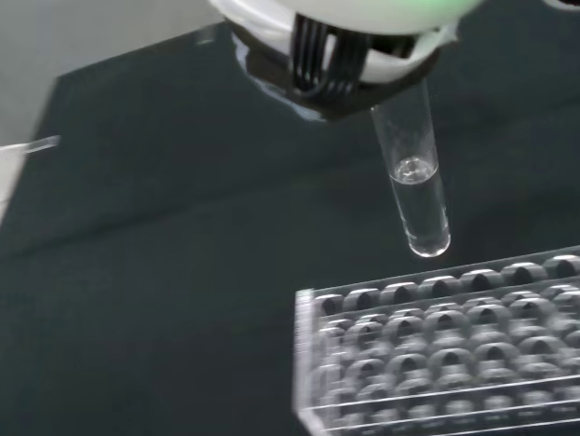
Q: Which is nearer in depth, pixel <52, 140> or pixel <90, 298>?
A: Pixel <90, 298>
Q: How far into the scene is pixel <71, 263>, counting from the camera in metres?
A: 0.569 metres
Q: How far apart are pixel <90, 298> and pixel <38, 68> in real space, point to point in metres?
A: 0.719 metres
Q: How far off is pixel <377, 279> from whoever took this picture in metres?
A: 0.448 metres
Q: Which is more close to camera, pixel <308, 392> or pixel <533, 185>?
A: Pixel <308, 392>
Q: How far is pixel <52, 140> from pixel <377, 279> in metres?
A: 0.481 metres
